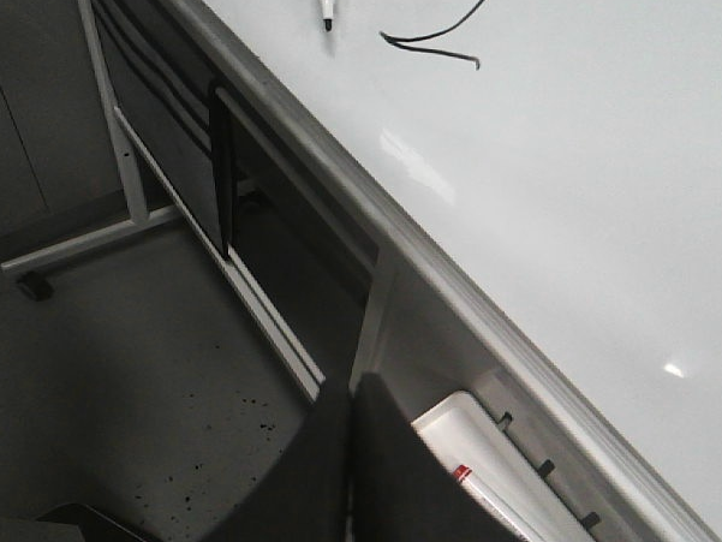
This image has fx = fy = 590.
I'd like to know which is nearer the camera: the spot at (x=582, y=365) or the spot at (x=54, y=218).
The spot at (x=582, y=365)

Report the depth difference of the spot at (x=251, y=331) with respect to the spot at (x=451, y=281).
About 96.9 cm

Of the spot at (x=341, y=198) and the spot at (x=607, y=192), which is a longer way from the camera?
The spot at (x=341, y=198)

